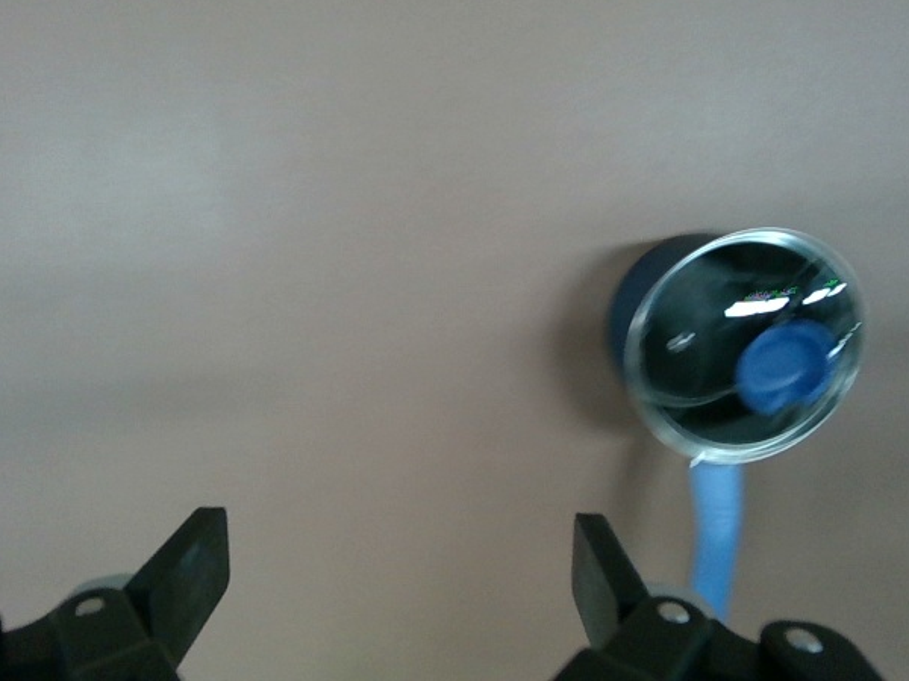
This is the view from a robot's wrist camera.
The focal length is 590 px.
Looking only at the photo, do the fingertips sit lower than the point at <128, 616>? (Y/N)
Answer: N.
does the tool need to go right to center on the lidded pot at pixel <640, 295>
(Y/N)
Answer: Y
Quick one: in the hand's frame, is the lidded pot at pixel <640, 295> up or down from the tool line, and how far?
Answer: The up/down move of the end effector in its own frame that lines it up with the lidded pot at pixel <640, 295> is 59 millimeters up.
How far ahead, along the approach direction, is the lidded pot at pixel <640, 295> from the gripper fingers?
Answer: The lidded pot at pixel <640, 295> is 277 millimeters ahead.
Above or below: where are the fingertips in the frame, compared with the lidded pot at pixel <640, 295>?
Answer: In the frame, the fingertips are below the lidded pot at pixel <640, 295>.
